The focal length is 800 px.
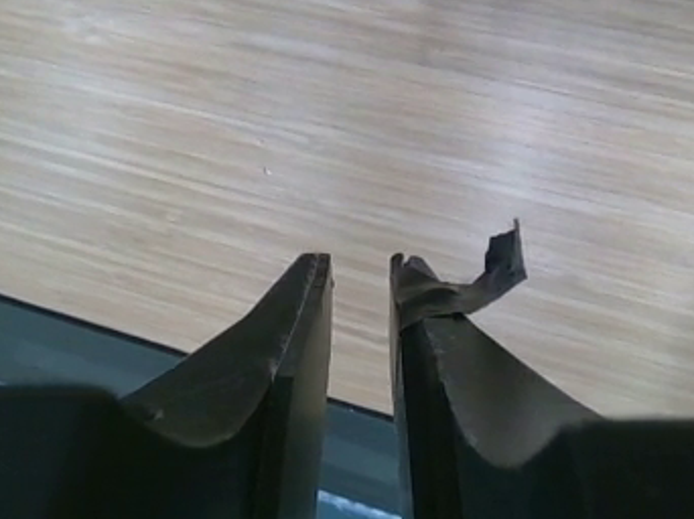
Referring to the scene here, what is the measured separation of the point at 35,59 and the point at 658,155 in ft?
0.581

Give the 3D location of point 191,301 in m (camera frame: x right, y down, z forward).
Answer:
(-0.063, 0.016, 0.329)

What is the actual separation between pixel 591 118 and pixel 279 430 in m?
0.130

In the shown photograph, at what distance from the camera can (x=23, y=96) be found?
252 millimetres

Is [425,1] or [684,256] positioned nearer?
[425,1]

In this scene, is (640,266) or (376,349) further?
(376,349)

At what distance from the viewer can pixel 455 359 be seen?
0.308 ft

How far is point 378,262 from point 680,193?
10.0cm

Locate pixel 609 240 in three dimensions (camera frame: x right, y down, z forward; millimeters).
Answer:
(71, -5, 213)

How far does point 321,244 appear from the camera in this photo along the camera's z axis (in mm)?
263

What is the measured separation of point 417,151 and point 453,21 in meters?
0.046

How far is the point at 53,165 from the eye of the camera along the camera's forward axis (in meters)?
0.279

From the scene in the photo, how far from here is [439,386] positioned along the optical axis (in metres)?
0.087

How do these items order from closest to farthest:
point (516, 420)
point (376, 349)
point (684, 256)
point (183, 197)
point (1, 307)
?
point (516, 420) < point (684, 256) < point (183, 197) < point (376, 349) < point (1, 307)

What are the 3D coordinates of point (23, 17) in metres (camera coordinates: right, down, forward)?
(-0.091, -0.068, 0.220)

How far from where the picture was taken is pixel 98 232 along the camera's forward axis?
0.308 meters

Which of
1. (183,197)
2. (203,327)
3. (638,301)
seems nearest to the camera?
(638,301)

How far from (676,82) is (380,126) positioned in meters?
0.075

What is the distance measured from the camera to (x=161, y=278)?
0.321 meters

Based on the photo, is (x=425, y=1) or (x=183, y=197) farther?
(x=183, y=197)

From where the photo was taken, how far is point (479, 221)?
0.739ft

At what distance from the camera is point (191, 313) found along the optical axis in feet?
1.107

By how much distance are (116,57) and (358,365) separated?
16.0cm
